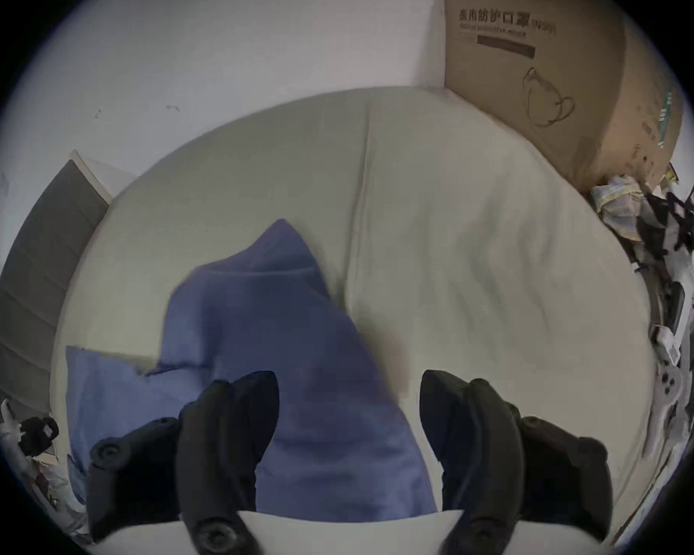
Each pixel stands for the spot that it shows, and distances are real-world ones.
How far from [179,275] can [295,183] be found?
0.592 feet

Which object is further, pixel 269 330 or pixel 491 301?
pixel 269 330

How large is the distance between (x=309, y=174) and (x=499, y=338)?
272 mm

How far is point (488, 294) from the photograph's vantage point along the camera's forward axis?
5.88 inches

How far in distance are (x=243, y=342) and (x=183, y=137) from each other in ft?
2.743

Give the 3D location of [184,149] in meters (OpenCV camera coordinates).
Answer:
(-0.532, -0.424, 0.502)

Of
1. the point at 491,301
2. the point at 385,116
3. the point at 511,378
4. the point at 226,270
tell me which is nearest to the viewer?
the point at 511,378

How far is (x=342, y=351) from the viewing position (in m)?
0.143

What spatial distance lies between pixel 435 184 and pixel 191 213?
0.340 metres

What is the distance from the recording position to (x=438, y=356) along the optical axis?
0.133 metres

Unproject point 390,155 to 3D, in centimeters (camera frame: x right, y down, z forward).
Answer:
(5.8, -16.4, 25.8)

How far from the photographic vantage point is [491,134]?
0.286 metres

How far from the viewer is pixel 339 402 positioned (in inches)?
5.20

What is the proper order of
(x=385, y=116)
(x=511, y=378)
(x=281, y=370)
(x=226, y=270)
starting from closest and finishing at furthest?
(x=511, y=378) < (x=281, y=370) < (x=226, y=270) < (x=385, y=116)

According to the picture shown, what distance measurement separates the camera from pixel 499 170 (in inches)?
8.91

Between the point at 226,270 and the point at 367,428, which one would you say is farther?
the point at 226,270

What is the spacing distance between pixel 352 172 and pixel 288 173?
3.51 inches

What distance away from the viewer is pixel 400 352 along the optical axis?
0.455 feet

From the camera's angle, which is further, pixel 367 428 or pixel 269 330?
pixel 269 330

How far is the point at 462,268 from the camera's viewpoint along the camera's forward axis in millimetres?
164

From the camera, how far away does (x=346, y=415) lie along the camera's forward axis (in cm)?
12.1

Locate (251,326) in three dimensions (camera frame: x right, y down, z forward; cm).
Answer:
(-9.3, 4.7, 19.4)

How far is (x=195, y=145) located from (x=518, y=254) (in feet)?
2.648
